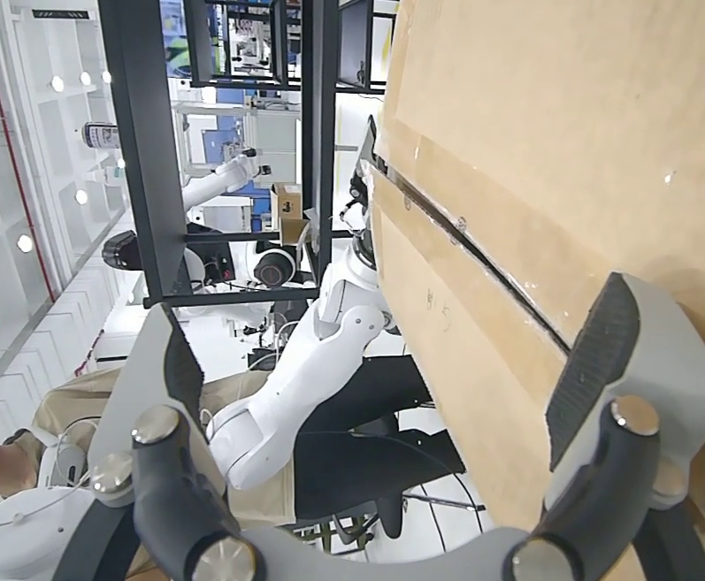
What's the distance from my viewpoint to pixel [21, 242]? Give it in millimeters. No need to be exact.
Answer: 5100
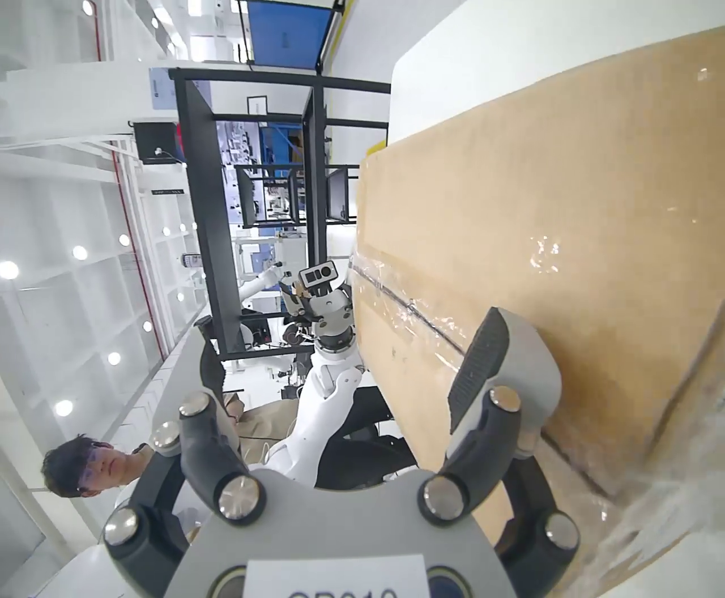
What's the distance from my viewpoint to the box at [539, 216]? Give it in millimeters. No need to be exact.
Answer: 103
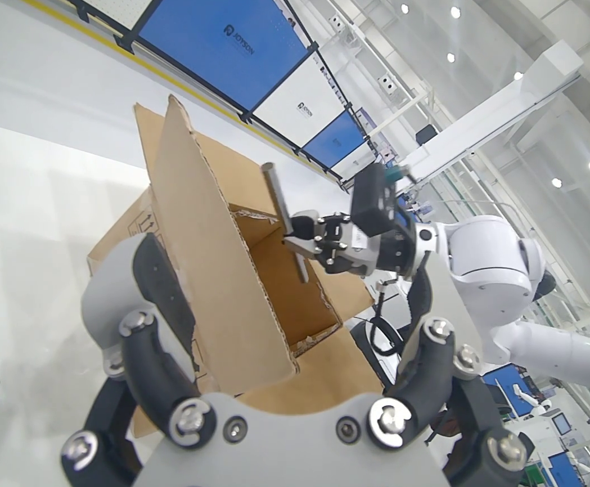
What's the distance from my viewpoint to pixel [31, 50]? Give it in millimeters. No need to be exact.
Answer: 1210
